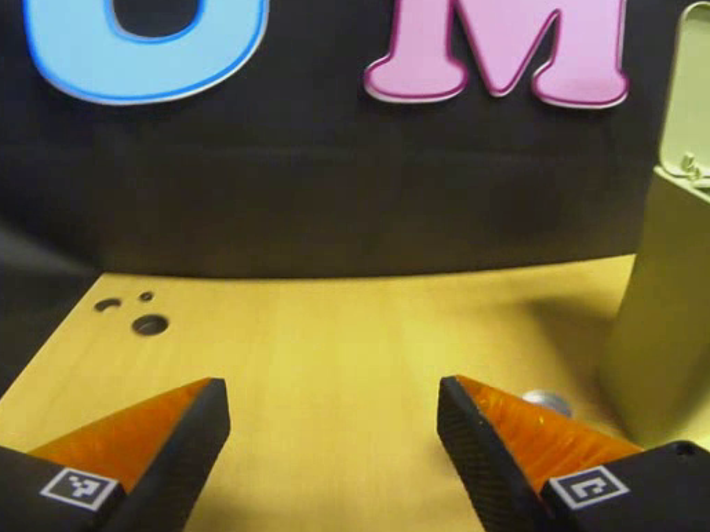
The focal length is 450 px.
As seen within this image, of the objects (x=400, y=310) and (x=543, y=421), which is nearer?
(x=543, y=421)

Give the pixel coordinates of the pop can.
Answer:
(548, 400)

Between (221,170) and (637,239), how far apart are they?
662 mm

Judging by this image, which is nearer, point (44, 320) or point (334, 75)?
point (334, 75)

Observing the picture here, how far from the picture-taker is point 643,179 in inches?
21.80

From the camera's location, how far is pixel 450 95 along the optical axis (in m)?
0.468

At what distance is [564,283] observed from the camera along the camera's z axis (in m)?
0.683

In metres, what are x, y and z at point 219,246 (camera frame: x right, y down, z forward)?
(-0.189, -0.028, 0.600)

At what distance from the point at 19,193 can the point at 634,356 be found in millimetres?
803

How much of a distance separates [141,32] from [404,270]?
506 mm

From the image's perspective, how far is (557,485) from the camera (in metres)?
0.082

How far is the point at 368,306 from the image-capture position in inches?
25.07

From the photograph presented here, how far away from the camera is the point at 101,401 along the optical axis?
0.429 metres

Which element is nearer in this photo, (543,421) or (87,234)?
(543,421)

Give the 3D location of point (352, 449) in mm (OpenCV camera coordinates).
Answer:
(-1, 212, 410)

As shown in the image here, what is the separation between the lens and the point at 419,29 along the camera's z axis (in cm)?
41.6

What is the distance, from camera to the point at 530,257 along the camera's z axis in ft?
2.168

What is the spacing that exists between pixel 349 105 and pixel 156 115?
0.755 ft
